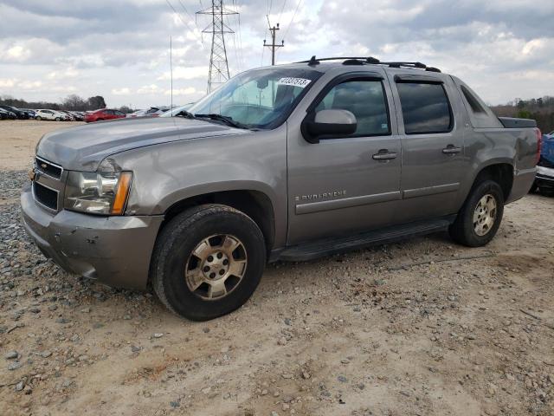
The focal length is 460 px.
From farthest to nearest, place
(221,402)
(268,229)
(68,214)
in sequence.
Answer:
(268,229) > (68,214) > (221,402)

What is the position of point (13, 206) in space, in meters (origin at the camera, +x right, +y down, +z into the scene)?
(-3.53, -0.02, 6.13)

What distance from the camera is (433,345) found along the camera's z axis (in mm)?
2928

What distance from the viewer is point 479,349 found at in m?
2.90

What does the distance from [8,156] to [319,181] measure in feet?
42.8

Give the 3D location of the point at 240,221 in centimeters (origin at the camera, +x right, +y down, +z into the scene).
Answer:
(-25, 9, 308)

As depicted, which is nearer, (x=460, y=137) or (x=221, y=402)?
(x=221, y=402)

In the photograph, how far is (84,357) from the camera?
2699mm

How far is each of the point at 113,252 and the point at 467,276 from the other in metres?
3.05

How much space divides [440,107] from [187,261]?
292cm

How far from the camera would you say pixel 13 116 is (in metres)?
44.4

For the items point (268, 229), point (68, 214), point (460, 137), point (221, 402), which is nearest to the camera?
point (221, 402)

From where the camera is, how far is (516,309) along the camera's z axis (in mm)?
3500

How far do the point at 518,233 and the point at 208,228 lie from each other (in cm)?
440

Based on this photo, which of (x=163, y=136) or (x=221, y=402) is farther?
(x=163, y=136)

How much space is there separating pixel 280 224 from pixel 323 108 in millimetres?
952

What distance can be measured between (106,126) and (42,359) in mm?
1702

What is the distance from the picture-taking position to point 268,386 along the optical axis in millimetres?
2475

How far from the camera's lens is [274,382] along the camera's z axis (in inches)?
99.1

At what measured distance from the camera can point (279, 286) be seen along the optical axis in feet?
12.4

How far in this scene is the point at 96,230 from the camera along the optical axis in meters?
2.66

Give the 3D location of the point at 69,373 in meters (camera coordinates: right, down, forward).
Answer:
(-1.15, 0.92, 2.54)
